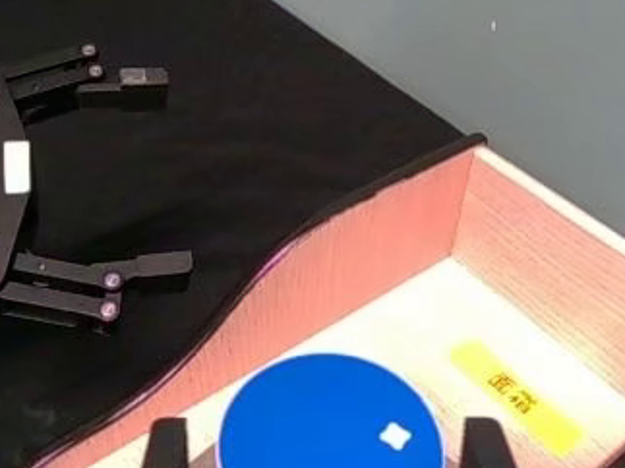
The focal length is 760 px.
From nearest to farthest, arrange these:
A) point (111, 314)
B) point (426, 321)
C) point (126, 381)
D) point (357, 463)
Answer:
point (357, 463) → point (111, 314) → point (426, 321) → point (126, 381)

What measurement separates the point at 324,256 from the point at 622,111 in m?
0.243

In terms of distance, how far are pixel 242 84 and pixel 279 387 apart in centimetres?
41.4

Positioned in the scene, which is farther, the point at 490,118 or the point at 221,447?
the point at 490,118

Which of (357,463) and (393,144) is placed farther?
(393,144)

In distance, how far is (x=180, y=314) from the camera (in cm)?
39.3

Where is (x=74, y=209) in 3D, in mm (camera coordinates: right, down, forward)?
(-141, -14, 446)

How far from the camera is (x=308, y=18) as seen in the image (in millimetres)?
624

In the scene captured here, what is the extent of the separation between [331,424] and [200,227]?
0.292m

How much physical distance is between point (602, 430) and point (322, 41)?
0.416 meters

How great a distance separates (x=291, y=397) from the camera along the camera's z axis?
0.164m

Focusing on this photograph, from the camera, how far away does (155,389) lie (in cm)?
23.5

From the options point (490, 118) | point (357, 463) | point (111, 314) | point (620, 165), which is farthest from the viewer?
point (490, 118)

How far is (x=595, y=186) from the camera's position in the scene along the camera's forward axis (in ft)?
1.482

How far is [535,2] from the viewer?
17.04 inches

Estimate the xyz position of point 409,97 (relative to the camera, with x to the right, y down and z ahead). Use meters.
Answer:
(0.069, -0.098, 0.546)

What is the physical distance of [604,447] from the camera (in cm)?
24.8

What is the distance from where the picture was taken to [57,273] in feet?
0.799

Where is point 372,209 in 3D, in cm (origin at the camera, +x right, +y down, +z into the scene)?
(2.0, -0.8, 25.3)

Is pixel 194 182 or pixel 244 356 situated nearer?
pixel 244 356

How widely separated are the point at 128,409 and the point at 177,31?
429 millimetres

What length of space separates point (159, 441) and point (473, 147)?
163 millimetres

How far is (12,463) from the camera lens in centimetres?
32.5
